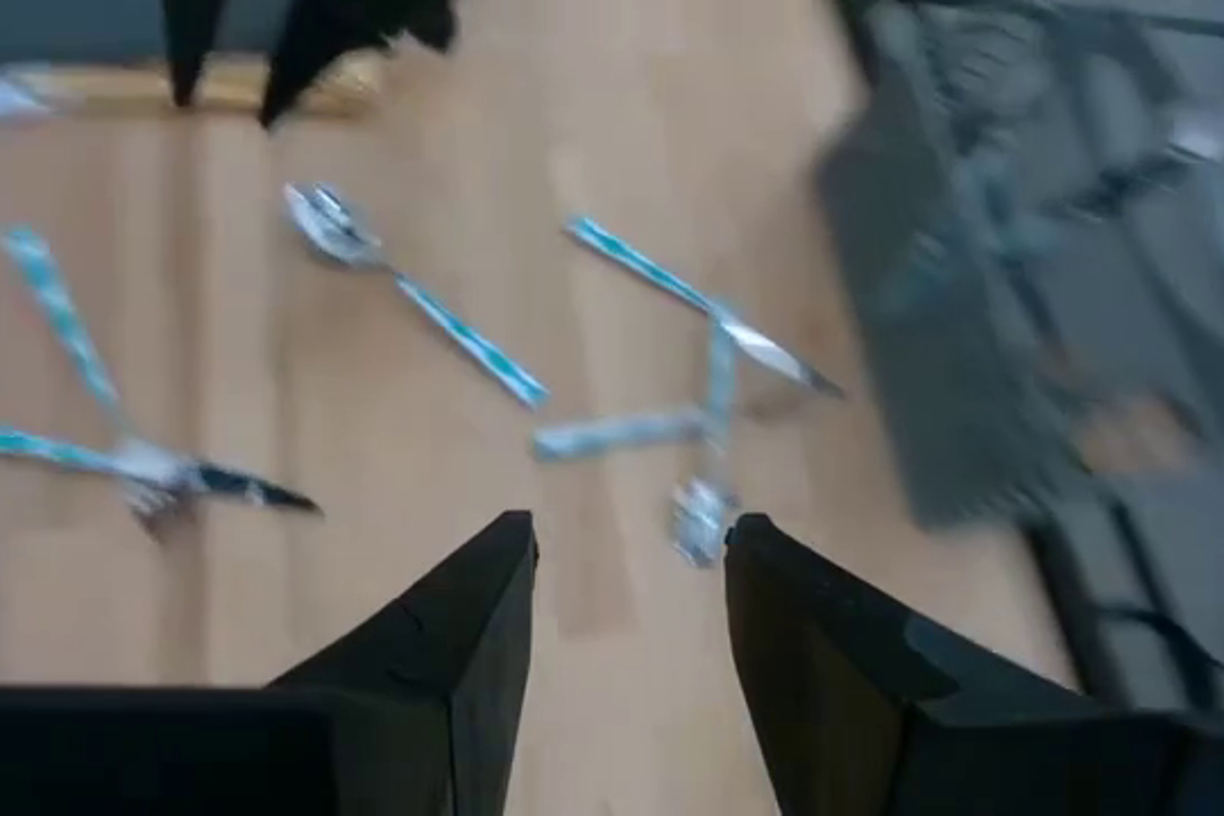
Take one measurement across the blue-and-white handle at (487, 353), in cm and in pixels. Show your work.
Physical size ≈ 12.7 cm
Endpoints: (400, 273), (540, 401)
Size in pixels = √((540 − 400)² + (401 − 273)²) = 190 px
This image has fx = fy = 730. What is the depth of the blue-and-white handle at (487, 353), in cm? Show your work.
Depth = focal length × physical size / size in pixels = 730 × 12.7 / 190 = 48.8 cm
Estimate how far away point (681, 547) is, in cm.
45.5
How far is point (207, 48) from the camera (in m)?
0.330
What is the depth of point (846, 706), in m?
0.070
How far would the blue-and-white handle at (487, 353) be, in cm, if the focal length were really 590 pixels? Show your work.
Depth = focal length × physical size / size in pixels = 590 × 12.7 / 190 = 39.4 cm
